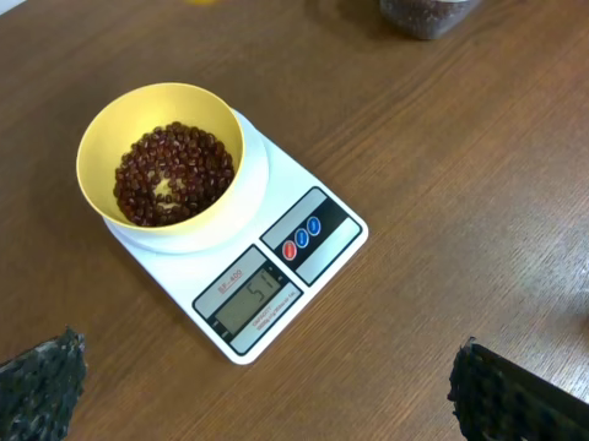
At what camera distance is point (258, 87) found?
409 millimetres

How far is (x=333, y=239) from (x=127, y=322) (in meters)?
0.178

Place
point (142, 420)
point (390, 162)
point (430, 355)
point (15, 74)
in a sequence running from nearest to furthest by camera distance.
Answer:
point (142, 420) < point (430, 355) < point (390, 162) < point (15, 74)

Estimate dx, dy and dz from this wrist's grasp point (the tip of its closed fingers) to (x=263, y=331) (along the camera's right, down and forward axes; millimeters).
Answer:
(-18, 49, 202)

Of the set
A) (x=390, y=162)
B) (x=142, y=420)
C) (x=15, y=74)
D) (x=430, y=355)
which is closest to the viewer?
(x=142, y=420)

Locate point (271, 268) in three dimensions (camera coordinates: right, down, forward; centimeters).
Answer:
(-1.8, 3.8, 31.3)

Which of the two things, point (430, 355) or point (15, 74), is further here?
point (15, 74)

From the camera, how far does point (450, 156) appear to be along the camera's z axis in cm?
38.2

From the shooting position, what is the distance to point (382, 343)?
31.2cm

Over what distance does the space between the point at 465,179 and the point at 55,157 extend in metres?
0.386

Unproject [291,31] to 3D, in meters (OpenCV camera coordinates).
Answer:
(-0.004, -0.210, 0.442)

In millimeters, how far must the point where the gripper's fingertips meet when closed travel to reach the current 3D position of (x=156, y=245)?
226

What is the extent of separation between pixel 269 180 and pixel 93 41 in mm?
278

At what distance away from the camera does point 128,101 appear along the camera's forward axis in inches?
11.59

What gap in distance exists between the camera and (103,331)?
308 mm

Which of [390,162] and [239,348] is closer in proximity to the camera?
[239,348]

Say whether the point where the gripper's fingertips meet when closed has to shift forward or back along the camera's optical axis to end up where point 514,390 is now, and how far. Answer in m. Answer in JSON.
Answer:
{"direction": "back", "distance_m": 0.017}

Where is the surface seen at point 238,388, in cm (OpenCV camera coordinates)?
(-4.2, 12.6, 29.5)

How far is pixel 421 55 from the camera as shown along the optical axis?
431mm

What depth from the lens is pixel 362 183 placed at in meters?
0.368

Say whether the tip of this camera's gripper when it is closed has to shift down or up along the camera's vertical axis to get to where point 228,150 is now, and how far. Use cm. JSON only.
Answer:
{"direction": "up", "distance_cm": 9.1}

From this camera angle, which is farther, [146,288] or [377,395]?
[146,288]

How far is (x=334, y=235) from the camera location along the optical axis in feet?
1.075

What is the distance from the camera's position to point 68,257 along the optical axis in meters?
0.331

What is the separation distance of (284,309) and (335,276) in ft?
0.179

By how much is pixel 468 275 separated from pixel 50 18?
0.520m

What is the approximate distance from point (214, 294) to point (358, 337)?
0.117m
